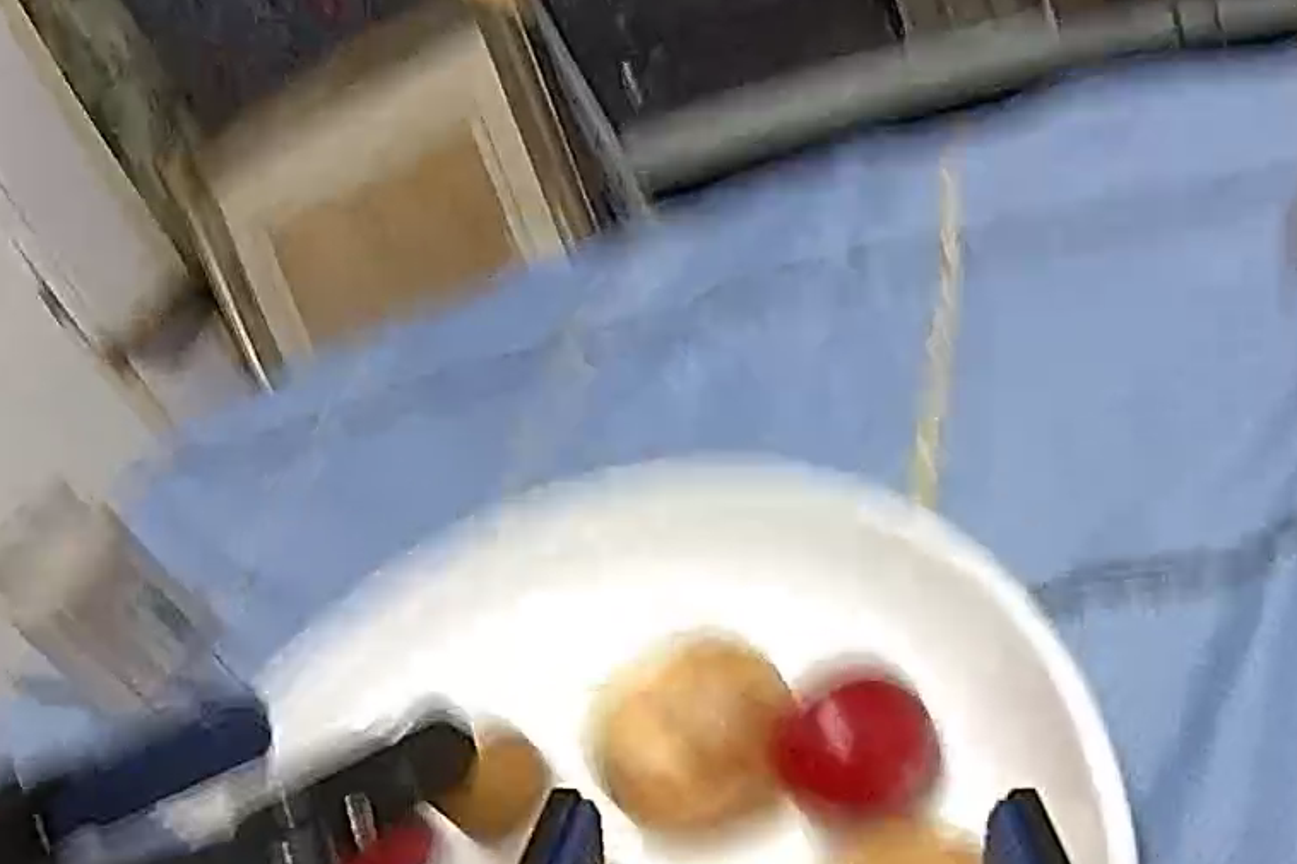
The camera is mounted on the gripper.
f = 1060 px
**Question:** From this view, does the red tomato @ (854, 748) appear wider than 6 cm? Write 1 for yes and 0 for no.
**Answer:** 0

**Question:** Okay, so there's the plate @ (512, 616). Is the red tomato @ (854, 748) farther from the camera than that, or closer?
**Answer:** closer

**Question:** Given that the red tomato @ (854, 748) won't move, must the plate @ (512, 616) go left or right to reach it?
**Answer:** right

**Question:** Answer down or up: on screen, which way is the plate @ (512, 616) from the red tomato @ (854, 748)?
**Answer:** up

